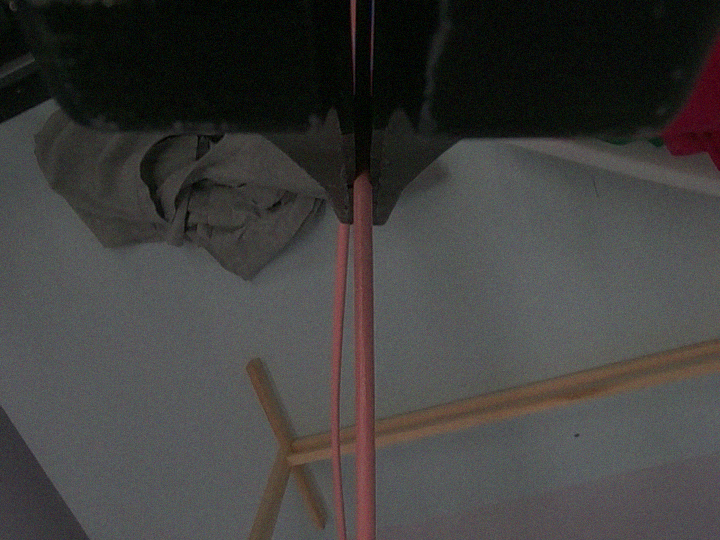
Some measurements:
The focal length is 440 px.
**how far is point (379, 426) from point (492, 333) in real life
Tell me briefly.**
Around 19.2 cm.

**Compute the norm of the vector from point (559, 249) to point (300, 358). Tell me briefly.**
Roughly 34.4 cm.

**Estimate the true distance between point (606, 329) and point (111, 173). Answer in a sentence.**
The distance is about 61.3 cm.

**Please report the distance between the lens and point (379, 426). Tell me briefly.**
Looks like 57.9 cm.

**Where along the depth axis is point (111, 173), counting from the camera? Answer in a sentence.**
It's about 50.3 cm away.

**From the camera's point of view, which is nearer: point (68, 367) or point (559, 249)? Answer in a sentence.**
Point (559, 249) is nearer the lens.

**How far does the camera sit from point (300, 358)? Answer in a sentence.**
It's 57.5 cm away.

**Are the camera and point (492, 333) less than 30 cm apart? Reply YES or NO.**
NO

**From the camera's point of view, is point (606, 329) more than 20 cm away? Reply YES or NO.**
YES

